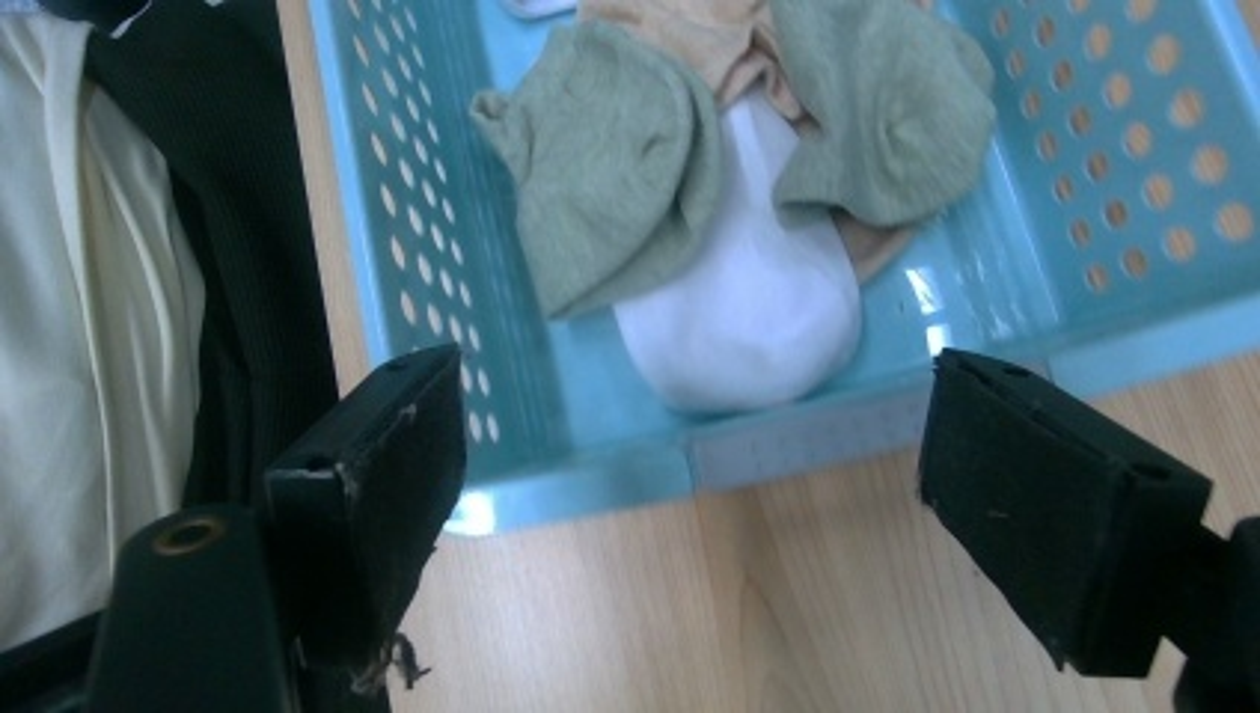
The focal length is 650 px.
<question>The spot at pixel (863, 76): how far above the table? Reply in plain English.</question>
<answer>Its height is 0.029 meters.</answer>
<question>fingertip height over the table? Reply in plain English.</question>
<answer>The tips are 0.111 meters up.</answer>
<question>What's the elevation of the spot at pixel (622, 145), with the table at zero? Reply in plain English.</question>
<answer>Its height is 0.041 meters.</answer>
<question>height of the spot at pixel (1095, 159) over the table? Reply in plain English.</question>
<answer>It's 0.037 meters up.</answer>
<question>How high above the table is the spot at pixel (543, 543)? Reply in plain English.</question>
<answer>Its height is 0.000 meters.</answer>
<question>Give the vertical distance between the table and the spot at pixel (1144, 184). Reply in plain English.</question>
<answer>It's 0.049 meters up.</answer>
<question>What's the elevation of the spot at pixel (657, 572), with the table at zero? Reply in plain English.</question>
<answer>It's 0.000 meters up.</answer>
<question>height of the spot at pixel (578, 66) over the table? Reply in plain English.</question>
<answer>It's 0.039 meters up.</answer>
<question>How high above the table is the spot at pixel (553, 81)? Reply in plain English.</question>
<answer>Its height is 0.039 meters.</answer>
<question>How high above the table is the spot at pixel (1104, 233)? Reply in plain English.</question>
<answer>Its height is 0.031 meters.</answer>
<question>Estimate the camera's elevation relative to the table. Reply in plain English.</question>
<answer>The camera is at 0.224 meters.</answer>
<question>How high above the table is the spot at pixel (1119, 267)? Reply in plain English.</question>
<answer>It's 0.032 meters up.</answer>
